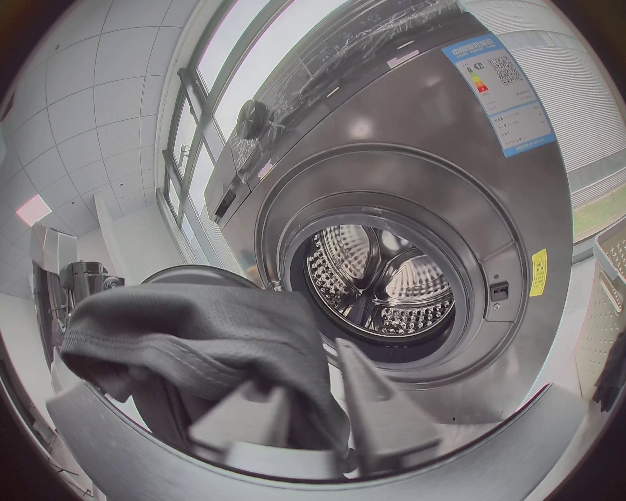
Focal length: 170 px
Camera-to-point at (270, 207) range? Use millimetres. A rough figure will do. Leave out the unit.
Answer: 268
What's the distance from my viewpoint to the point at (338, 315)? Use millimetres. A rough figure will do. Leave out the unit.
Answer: 408
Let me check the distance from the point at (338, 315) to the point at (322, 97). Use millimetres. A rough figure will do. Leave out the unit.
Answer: 426
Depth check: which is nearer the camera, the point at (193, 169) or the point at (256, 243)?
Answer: point at (256, 243)
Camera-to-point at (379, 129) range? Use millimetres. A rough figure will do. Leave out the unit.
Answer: 133
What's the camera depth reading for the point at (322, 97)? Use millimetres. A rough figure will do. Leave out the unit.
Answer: 140
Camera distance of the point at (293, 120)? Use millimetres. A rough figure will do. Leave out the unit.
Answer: 169
